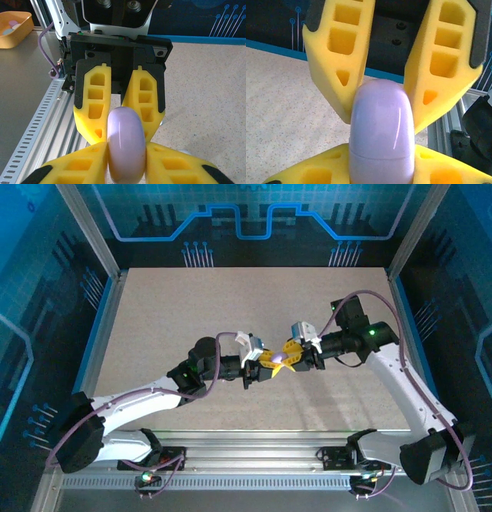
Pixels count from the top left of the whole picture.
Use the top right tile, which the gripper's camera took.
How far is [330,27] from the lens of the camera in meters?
0.088

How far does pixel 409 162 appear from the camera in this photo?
63 mm

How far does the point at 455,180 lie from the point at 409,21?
0.098 metres

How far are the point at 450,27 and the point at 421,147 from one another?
4.9cm

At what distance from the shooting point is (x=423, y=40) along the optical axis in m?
0.091

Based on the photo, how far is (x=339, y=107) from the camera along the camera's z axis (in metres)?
0.087

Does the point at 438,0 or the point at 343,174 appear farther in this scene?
the point at 438,0

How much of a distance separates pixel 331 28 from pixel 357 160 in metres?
0.052

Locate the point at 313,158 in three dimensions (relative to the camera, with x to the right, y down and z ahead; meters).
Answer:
(-0.018, 0.022, 0.075)

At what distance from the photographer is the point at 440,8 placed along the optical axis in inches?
3.55

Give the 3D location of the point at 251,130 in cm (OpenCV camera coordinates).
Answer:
(-21.9, 7.2, 42.8)

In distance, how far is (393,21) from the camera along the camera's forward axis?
137mm

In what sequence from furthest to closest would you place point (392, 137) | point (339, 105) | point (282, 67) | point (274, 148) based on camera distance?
1. point (282, 67)
2. point (274, 148)
3. point (339, 105)
4. point (392, 137)

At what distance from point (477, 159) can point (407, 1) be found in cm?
33.2

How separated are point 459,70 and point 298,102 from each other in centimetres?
47.0

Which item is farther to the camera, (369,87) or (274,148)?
(274,148)

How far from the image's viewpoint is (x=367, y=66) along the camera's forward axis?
702mm

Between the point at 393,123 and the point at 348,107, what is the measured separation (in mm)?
24

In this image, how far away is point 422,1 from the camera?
0.123 metres

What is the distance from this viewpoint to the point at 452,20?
9.7 centimetres

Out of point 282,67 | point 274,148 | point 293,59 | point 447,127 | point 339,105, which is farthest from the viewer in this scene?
point 293,59

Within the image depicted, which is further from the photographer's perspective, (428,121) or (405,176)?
(428,121)

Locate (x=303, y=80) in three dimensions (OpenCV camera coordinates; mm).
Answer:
(-169, -31, 583)
